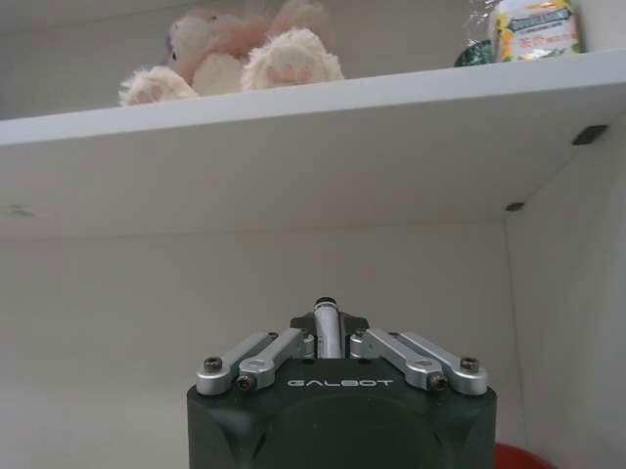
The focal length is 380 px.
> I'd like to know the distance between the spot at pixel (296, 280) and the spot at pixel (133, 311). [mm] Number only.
211
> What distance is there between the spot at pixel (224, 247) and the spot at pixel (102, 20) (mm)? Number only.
392
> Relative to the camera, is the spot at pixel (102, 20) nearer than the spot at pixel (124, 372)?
no
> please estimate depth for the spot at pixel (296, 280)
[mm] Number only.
436
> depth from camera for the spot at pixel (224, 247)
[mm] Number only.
461
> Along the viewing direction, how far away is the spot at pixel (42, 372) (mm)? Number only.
485
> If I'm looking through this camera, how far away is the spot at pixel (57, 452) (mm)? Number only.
459
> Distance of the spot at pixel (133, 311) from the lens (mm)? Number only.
473
